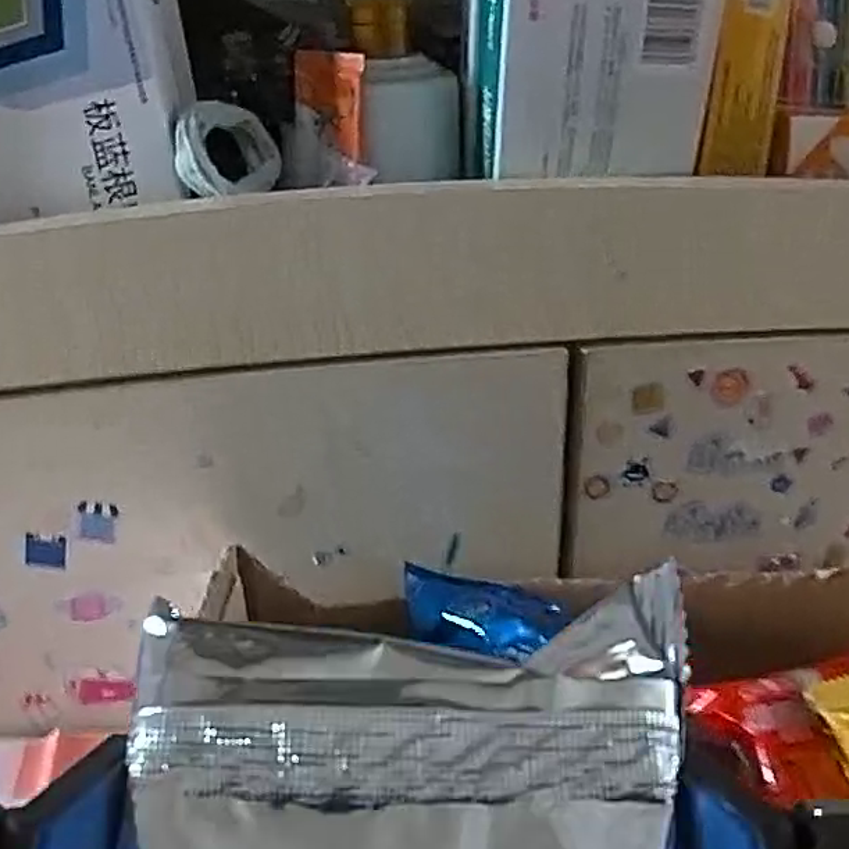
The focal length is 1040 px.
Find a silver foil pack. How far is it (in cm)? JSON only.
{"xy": [402, 799], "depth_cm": 12.4}
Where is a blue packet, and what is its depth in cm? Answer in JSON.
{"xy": [471, 612], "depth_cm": 35.4}
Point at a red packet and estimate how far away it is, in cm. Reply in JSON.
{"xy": [763, 730], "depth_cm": 30.9}
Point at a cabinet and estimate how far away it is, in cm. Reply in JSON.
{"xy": [457, 271], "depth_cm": 34.2}
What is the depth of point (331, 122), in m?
0.342
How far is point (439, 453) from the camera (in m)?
0.377
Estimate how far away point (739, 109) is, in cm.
35.3
